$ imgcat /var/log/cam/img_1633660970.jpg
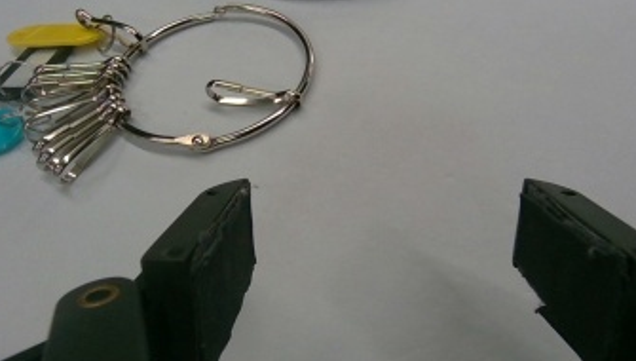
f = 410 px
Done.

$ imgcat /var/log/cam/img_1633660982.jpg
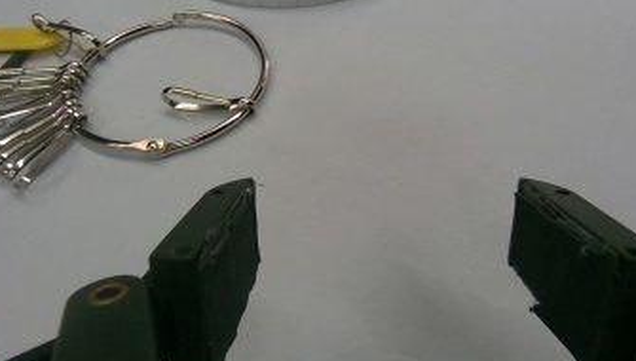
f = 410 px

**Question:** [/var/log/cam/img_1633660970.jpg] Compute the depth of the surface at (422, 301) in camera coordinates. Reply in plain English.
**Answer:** Looking through the camera, the surface at (422, 301) is about 12.4 centimeters away.

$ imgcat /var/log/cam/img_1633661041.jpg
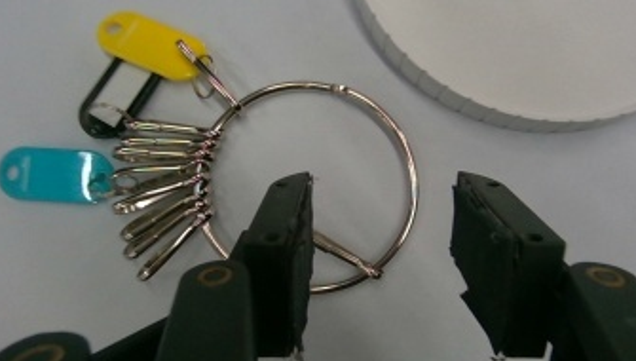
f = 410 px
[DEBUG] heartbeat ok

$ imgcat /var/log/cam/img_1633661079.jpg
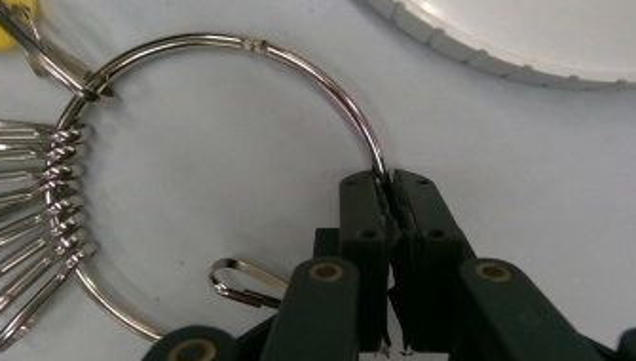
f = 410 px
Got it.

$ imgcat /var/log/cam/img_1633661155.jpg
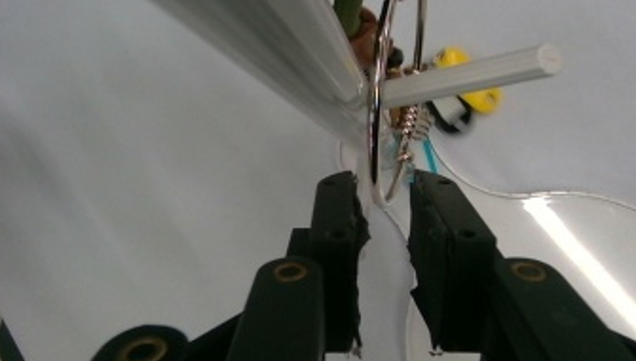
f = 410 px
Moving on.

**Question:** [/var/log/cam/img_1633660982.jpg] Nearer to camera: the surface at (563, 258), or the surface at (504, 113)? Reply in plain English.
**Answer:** Measured from the camera, the closer of the surface at (563, 258) and the surface at (504, 113) is the surface at (563, 258).

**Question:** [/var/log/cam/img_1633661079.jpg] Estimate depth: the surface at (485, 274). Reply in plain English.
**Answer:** The surface at (485, 274) lies at roughly 6.6 centimeters from the camera.

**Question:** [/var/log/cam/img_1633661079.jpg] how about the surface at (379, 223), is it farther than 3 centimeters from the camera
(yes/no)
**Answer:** Yes

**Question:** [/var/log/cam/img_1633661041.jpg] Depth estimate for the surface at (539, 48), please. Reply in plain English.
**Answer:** From the lens, the surface at (539, 48) is about 15.8 centimeters away.

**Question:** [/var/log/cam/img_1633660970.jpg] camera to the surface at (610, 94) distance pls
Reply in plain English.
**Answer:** Relative to the camera, the surface at (610, 94) sits at a depth of 15.8 centimeters.

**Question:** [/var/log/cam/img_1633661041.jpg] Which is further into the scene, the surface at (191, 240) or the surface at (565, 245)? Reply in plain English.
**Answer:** Between the surface at (191, 240) and the surface at (565, 245), the one lying at greater depth is the surface at (191, 240).

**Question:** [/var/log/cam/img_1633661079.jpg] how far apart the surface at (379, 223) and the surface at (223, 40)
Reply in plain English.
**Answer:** From the surface at (379, 223) to the surface at (223, 40) it is 6.2 centimeters.

